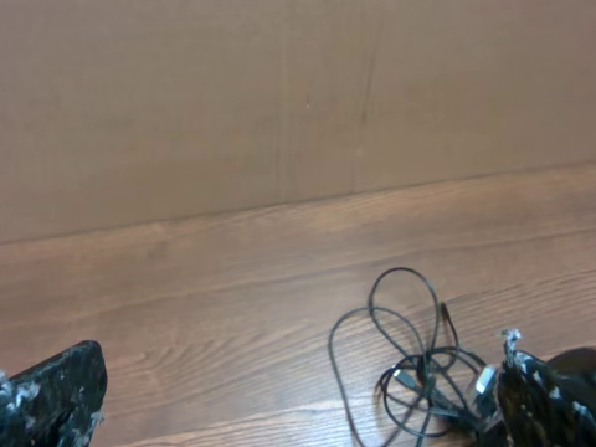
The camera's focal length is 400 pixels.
From the camera's point of view, is the point at column 271, row 328 more than 30 centimeters away?
Answer:
yes
Report the point-to-point distance between the point at column 271, row 328 and the point at column 263, row 282. [cm] Reply in plain English.
Answer:
The point at column 271, row 328 and the point at column 263, row 282 sit about 8.5 centimeters from each other.
What is the distance between the camera and the point at column 378, row 284? [cm] Reply in plain English.
Answer:
The point at column 378, row 284 is at a depth of 69.5 centimeters.
Give the depth of the point at column 214, row 129 relative to the camera. [cm] Reply in plain English.
Answer:
Relative to the camera, the point at column 214, row 129 sits at a depth of 64.3 centimeters.
Which one's nearer, the point at column 359, row 247 or the point at column 352, row 348? Reply in plain English.
Answer:
Looking at the point at column 359, row 247 and the point at column 352, row 348, the camera sits closer to the point at column 352, row 348.
Tell me how far into the scene the point at column 356, row 400 sits, measured from the camera. [cm] Reply in plain English.
Answer:
The photo places the point at column 356, row 400 at a depth of 57.9 centimeters.
